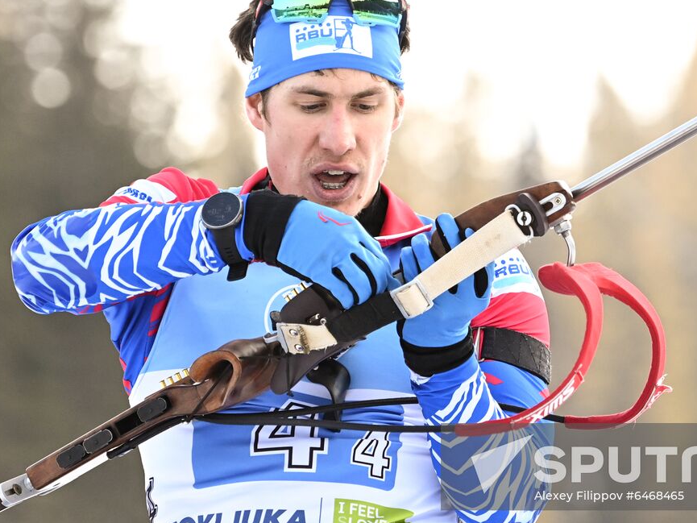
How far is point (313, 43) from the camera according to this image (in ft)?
19.7

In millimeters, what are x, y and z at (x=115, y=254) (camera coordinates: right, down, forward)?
(-476, -15, 5323)

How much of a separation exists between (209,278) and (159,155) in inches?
1368

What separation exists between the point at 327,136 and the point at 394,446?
714mm

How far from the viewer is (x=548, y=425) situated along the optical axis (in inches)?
232

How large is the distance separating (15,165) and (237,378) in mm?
34963

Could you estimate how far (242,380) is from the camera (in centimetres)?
540

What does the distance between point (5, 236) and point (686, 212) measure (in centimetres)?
3575

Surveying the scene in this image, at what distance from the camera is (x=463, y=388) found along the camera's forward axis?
529cm

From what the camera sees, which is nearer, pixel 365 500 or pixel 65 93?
pixel 365 500

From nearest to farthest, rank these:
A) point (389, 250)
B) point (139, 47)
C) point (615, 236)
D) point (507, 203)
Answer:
point (507, 203) < point (389, 250) < point (139, 47) < point (615, 236)

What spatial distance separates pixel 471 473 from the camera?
555 centimetres

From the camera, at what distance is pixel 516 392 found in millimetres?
5827

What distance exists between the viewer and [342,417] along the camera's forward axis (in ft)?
18.4

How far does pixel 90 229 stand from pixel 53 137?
35.9m

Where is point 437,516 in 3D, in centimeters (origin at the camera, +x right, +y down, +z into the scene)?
(19, 56, 570)

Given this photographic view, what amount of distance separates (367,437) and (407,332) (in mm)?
536

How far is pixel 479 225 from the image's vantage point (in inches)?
194

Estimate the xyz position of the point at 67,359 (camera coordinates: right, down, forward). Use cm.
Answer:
(-414, 144, 3838)

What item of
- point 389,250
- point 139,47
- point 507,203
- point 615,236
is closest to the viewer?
point 507,203

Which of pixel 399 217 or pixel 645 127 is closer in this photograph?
pixel 399 217

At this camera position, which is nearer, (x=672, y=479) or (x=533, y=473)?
(x=533, y=473)

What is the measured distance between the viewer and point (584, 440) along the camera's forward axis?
642 cm
